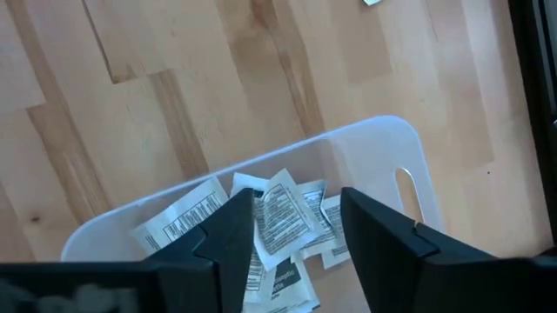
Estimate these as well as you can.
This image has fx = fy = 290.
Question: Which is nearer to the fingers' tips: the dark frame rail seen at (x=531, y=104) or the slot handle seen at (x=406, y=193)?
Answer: the slot handle

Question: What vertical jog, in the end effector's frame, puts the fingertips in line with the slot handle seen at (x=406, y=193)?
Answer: 67 mm down

